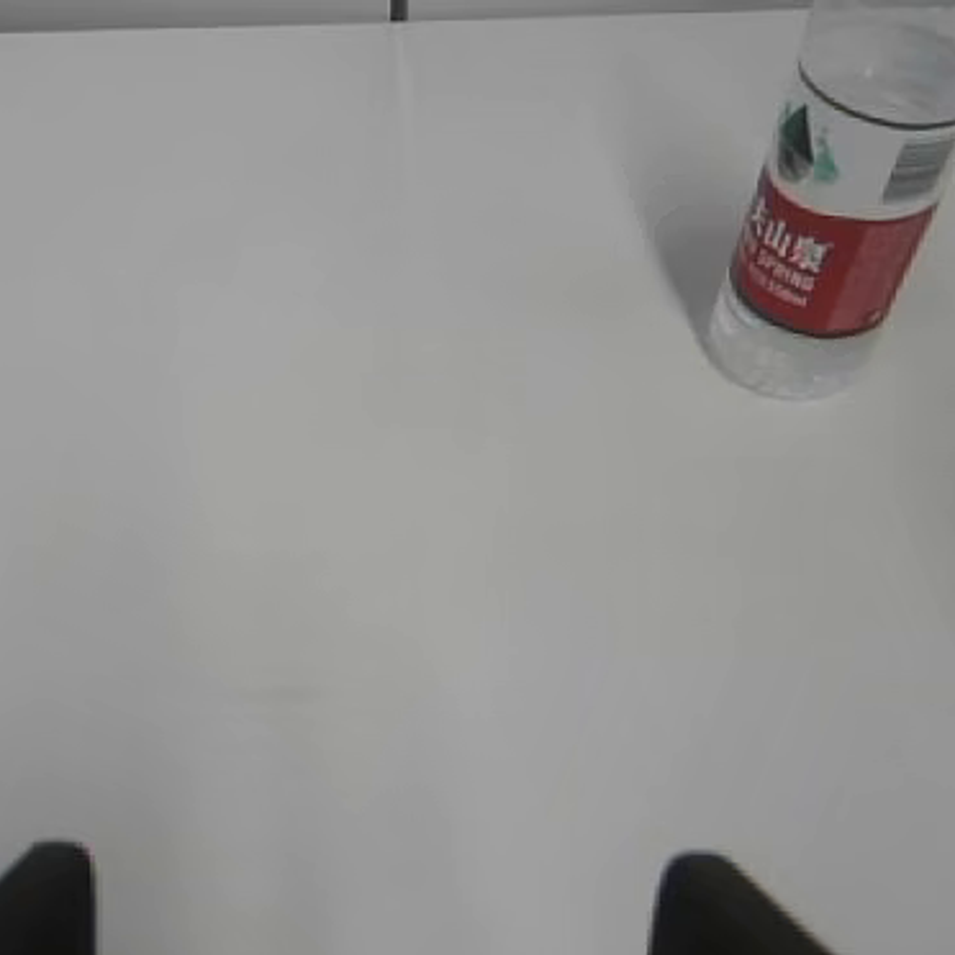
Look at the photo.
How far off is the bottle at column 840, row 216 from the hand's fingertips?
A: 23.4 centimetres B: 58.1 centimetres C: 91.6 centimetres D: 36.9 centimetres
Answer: D
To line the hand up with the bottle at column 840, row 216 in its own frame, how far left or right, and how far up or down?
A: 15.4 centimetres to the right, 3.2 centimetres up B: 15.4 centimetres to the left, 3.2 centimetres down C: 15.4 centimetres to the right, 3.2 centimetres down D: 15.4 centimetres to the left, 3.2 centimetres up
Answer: A
